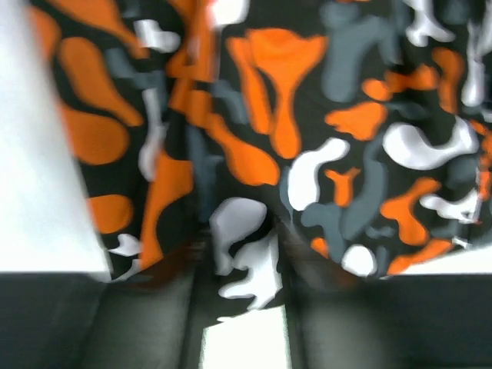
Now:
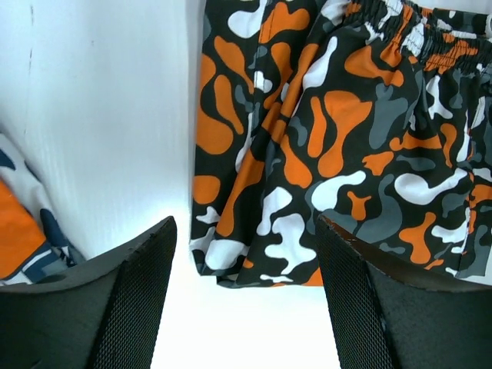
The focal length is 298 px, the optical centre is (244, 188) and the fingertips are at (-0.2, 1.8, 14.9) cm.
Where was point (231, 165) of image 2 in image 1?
[135, 175]
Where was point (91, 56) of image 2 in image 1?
out of view
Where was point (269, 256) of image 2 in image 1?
[230, 298]
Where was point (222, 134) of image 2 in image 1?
[105, 132]
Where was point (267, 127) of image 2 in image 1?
[181, 107]
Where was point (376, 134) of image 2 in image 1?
[341, 81]
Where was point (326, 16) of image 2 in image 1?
out of view
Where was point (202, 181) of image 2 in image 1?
[101, 203]
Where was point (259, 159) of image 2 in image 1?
[180, 158]
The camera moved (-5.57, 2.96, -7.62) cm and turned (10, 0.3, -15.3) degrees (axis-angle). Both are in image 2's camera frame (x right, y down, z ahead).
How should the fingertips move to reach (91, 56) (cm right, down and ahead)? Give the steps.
Match in image 1: out of view, so can't triangulate
Depth ≈ 19.2 cm
Right of the camera = (x − centre x) × depth ÷ focal length = (91 − 244) × 19.2 ÷ 298 = -9.9 cm
Down from the camera = (y − centre y) × depth ÷ focal length = (56 − 188) × 19.2 ÷ 298 = -8.5 cm
From the fingertips = (right, down, depth) − fingertips = (-9.9, -8.5, 19.2) − (-0.2, 1.8, 14.9) = (-9.7, -10.3, 4.3) cm
Is that point where the fingertips would close? no
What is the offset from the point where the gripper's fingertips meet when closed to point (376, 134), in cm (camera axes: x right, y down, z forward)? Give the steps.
Match in image 1: (341, 81)
Lens distortion: small
With the camera's turn undone = (341, 81) rotated by (-10, -0.3, 15.3) degrees = (353, 164)
Shift in y = 164 − 134 = 30 px
Pixels from centre = 164 − 188 = -24 px
Depth = (focal length × move down − pixels from centre × move ahead) ÷ shift = (298 × 2.96 − (-24) × (-7.62)) ÷ 30 = (882.08 − 182.88) ÷ 30 = 699.2 ÷ 30 = 23.3 cm
Right of the camera = (x − centre x) × depth ÷ focal length = (376 − 244) × 23.3 ÷ 298 = 10.3 cm
Down from the camera = (y − centre y) × depth ÷ focal length = (134 − 188) × 23.3 ÷ 298 = -4.2 cm
From the fingertips = (right, down, depth) − fingertips = (10.3, -4.2, 23.3) − (-0.2, 1.8, 14.9) = (10.5, -6.0, 8.4) cm
Is that point where the fingertips would close? no
